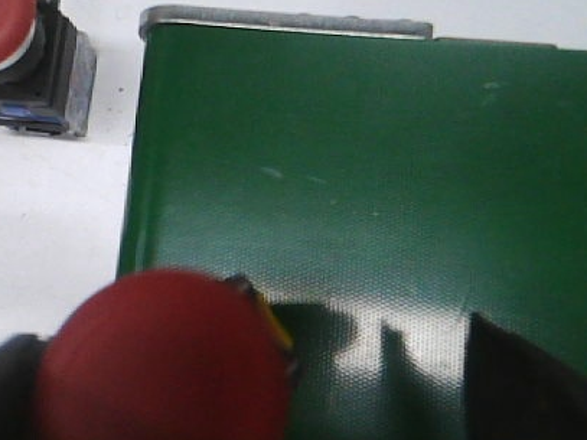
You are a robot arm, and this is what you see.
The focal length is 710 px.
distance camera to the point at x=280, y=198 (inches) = 7.4
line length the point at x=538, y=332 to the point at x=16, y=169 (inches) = 7.4
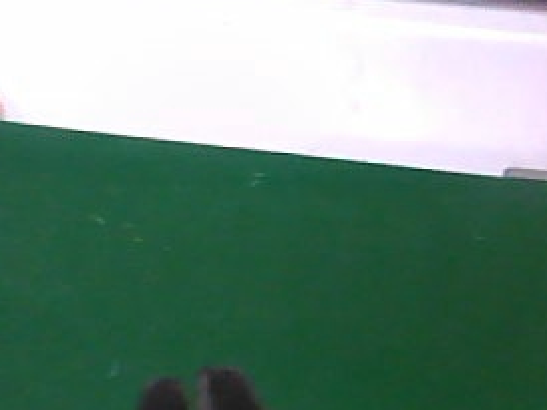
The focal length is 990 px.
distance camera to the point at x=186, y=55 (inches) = 19.5
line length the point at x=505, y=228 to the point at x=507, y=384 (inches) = 2.3
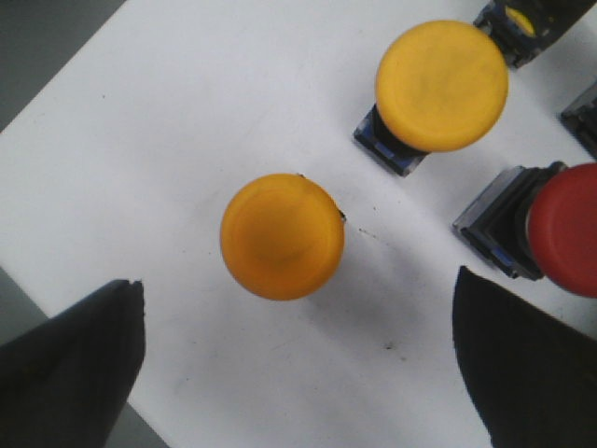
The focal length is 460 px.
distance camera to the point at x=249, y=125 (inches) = 8.3
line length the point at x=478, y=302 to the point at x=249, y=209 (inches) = 2.7
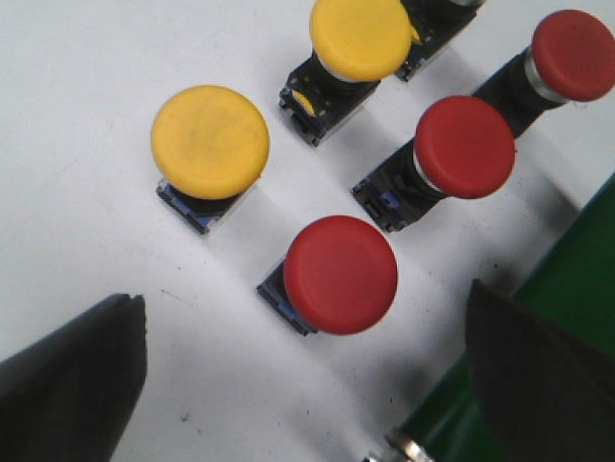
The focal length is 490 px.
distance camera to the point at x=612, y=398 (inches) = 2.7
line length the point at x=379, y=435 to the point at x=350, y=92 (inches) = 6.0
